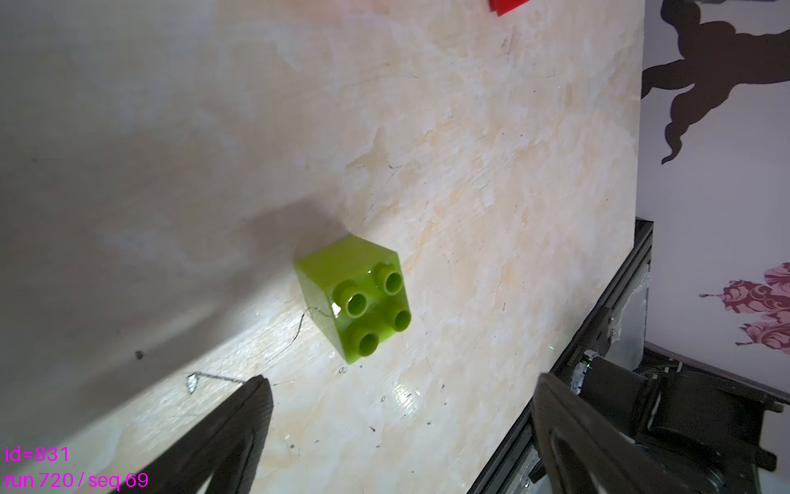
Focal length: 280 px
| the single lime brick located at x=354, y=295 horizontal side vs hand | left |
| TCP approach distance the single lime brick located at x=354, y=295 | 2 centimeters |
